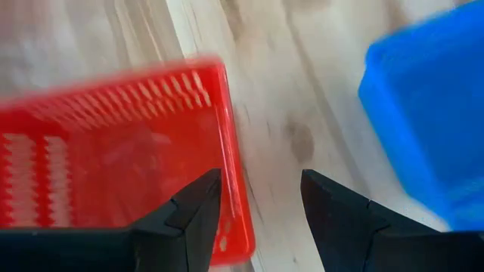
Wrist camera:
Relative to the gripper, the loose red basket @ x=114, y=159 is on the left.
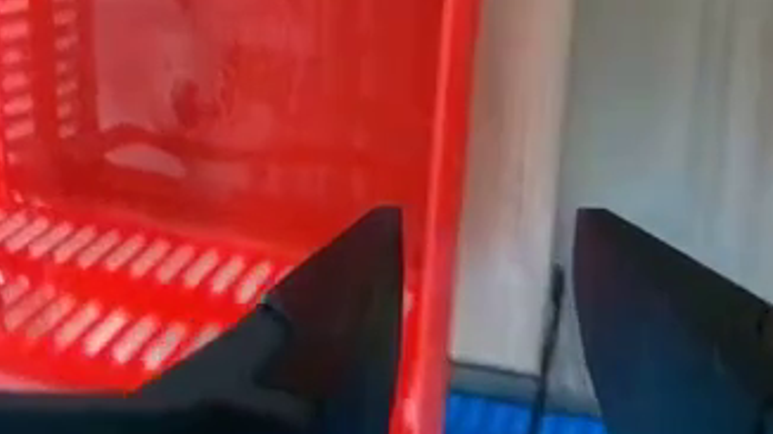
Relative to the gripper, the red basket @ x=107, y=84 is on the left.
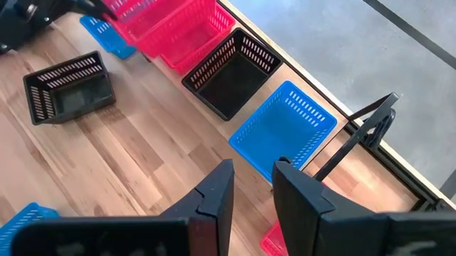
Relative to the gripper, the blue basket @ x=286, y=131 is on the right.
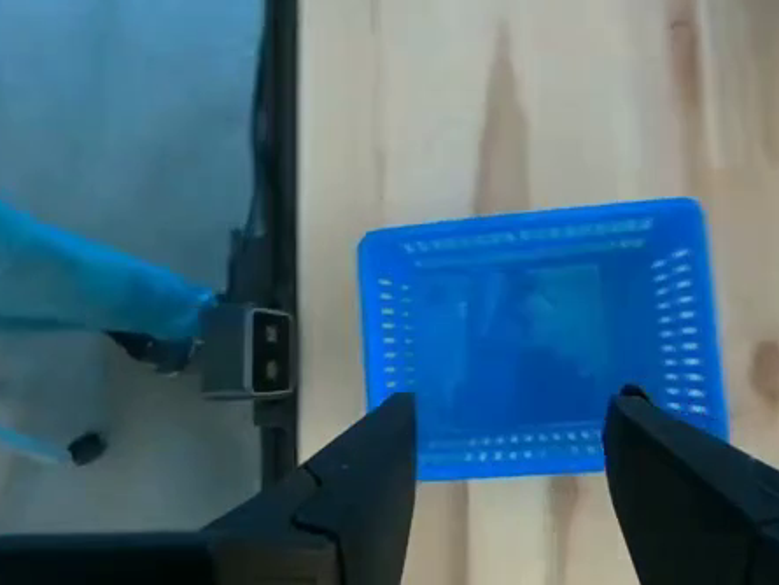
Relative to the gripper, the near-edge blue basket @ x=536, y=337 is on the right.
